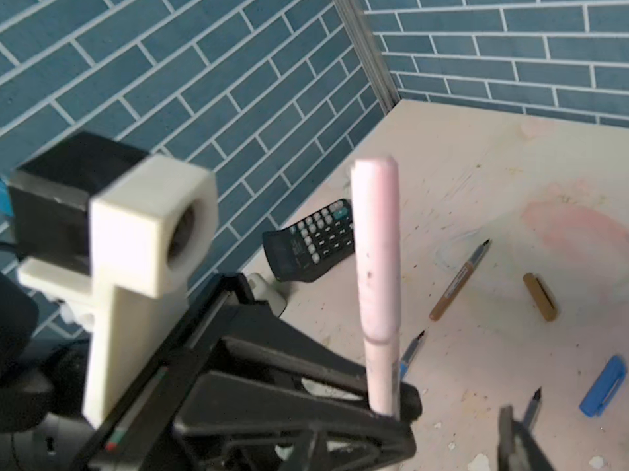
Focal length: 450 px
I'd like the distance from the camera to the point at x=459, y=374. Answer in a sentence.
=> The photo places the point at x=459, y=374 at a depth of 0.466 metres.
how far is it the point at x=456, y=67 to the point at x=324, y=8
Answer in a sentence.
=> The point at x=456, y=67 and the point at x=324, y=8 are 0.262 metres apart.
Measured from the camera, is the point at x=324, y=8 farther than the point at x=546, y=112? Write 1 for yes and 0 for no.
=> 1
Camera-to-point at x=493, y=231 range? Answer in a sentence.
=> In camera coordinates, the point at x=493, y=231 has a depth of 0.556 metres.
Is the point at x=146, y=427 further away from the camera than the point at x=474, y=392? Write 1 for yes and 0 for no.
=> 0
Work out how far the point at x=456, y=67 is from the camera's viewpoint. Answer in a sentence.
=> The camera sees the point at x=456, y=67 at a depth of 0.726 metres.
